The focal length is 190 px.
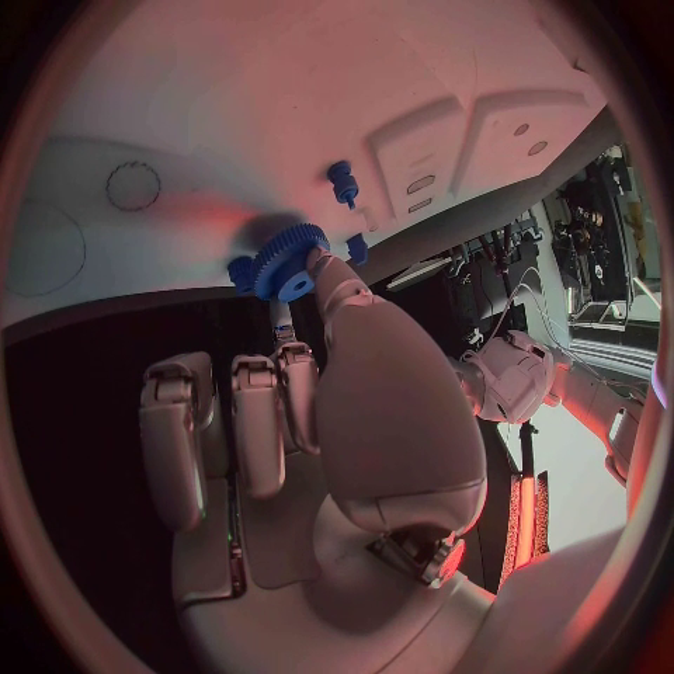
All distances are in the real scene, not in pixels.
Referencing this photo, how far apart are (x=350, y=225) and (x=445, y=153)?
0.097 meters

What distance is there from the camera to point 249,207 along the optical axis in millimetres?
90

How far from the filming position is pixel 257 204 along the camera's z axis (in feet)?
0.300

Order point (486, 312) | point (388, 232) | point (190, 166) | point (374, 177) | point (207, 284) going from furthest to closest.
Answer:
1. point (486, 312)
2. point (388, 232)
3. point (207, 284)
4. point (374, 177)
5. point (190, 166)

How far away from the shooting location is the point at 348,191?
0.090 meters

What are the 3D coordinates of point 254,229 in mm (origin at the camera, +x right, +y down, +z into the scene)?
(-51, -57, 112)

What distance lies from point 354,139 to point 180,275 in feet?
0.440

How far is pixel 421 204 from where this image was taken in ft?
0.479

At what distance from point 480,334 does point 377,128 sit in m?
2.513

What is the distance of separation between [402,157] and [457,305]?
2478mm

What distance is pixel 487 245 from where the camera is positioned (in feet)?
1.798

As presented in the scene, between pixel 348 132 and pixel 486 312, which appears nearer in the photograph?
pixel 348 132

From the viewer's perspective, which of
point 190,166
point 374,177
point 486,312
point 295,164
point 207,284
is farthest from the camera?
point 486,312

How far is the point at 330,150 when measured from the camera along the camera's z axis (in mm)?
76

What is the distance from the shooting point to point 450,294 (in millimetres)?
2103

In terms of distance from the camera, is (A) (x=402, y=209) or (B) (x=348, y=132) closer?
(B) (x=348, y=132)

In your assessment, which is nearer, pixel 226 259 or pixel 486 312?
pixel 226 259

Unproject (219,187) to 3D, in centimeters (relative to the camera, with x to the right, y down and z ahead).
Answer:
(-5.2, -5.5, 6.7)

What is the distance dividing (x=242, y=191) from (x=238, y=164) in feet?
0.052

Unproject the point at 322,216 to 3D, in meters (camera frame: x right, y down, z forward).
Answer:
(-0.008, -0.074, 0.133)

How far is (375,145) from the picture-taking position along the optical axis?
7.5 cm

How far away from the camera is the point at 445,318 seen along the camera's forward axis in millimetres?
2224

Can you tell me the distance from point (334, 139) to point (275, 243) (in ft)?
0.192
